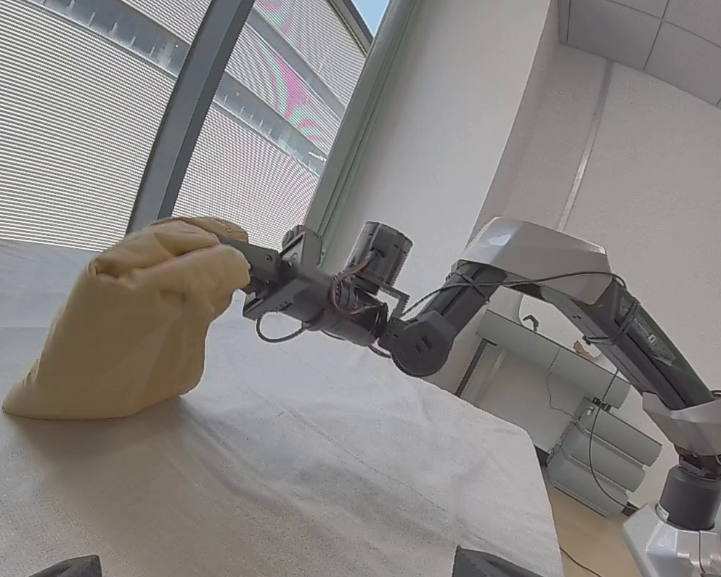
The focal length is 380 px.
[request] Checking: how far is point (463, 204) from my camera right now? No need to be exact. Tell me briefly.
[reply] Close to 2.1 m.
[request] Checking: how far is point (343, 160) from my camera right now? No need to be exact. Tell me briefly.
[reply] Close to 2.1 m.
[request] Checking: how far is point (211, 490) from my camera right now? No need to be exact. Tell me briefly.
[reply] Close to 0.3 m.
[request] Checking: how far is point (427, 220) from my camera right now? No need to be exact. Tell me briefly.
[reply] Close to 2.2 m.
